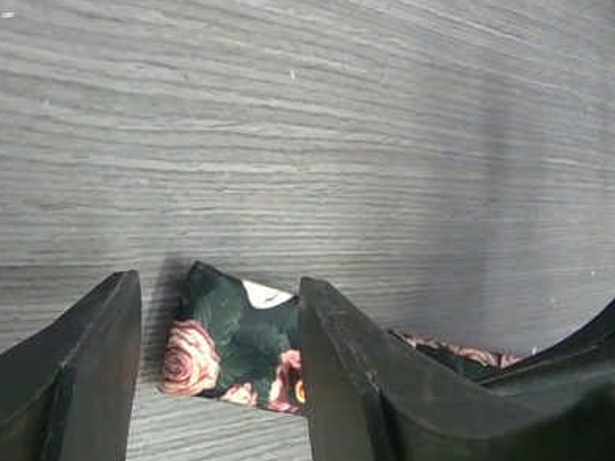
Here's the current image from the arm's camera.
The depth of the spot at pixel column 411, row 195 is 10.3 in.
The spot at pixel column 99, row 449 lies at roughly 4.0 in from the camera.
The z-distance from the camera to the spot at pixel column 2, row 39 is 5.9 in.
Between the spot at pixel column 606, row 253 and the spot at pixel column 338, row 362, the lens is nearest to the spot at pixel column 338, row 362.
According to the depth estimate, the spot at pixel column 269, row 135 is 8.3 in from the camera.
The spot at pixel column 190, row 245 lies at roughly 7.5 in from the camera.
